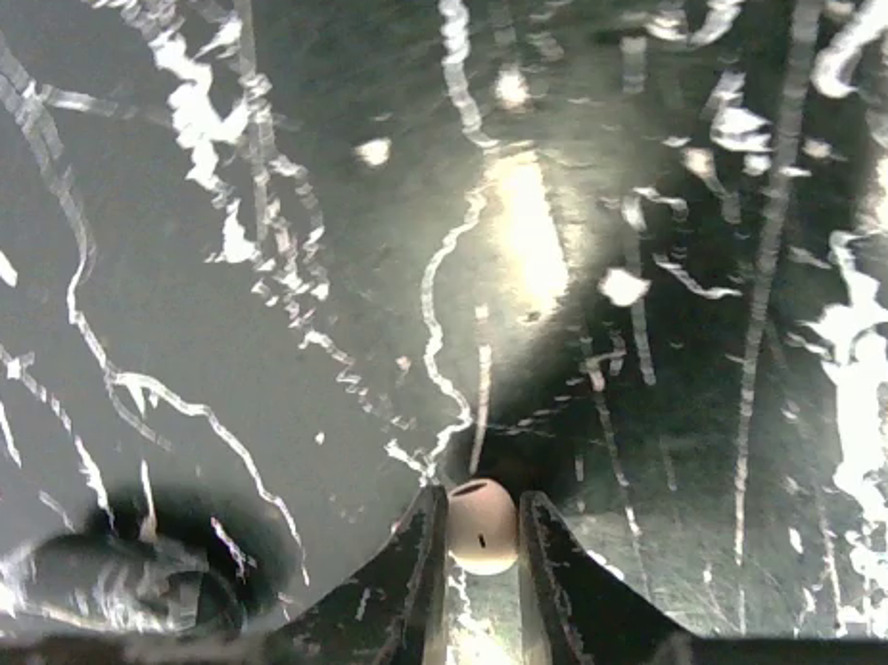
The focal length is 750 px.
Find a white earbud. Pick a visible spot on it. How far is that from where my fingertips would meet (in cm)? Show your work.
Where the fingertips would meet: at (485, 506), depth: about 14.9 cm
White earbud: at (480, 504), depth: about 14.9 cm
Forward = object depth - fingertip depth = 14.9 - 14.9 = 0.0 cm
Right of the fingertips: about -0.1 cm
Down from the fingertips: about 0.0 cm
Straight-line distance = sqrt(forward^2 + right^2 + down^2) = sqrt(0.0^2 + (-0.1)^2 + 0.0^2) = 0.1 cm
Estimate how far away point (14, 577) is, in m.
0.192
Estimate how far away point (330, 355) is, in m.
0.153
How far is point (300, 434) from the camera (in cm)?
16.5
